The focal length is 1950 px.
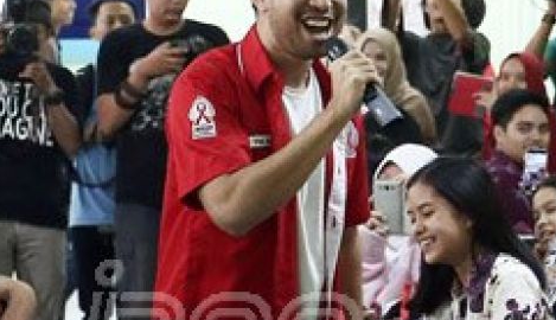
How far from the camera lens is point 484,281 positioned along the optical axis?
409cm

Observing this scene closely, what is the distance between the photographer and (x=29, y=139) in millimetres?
6384

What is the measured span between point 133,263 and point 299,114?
292 centimetres

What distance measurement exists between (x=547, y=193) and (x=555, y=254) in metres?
0.40

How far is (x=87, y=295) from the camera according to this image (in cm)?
683

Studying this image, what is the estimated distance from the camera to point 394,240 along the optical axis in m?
5.51

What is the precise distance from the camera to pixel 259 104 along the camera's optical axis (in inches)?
119

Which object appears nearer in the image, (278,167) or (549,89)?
(278,167)

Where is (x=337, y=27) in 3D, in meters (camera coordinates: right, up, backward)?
(0.09, 0.21, -3.07)

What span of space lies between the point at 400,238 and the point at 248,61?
2.56m

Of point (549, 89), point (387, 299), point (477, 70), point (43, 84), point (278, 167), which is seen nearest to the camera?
point (278, 167)

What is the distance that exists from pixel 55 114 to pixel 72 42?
6172 mm

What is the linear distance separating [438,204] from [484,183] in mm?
110

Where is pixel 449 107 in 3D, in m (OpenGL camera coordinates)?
(0.65, 0.20, -7.39)

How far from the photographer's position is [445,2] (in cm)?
779

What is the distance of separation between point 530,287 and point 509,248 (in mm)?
146

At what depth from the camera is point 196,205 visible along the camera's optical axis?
2.96m

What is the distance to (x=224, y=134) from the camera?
295cm

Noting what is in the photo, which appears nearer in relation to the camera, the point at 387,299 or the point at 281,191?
the point at 281,191

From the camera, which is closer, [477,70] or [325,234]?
[325,234]

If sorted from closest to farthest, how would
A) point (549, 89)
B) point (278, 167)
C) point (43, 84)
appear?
point (278, 167)
point (43, 84)
point (549, 89)

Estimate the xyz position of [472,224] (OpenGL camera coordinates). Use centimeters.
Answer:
(41, -14, -414)

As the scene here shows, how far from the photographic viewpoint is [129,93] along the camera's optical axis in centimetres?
584
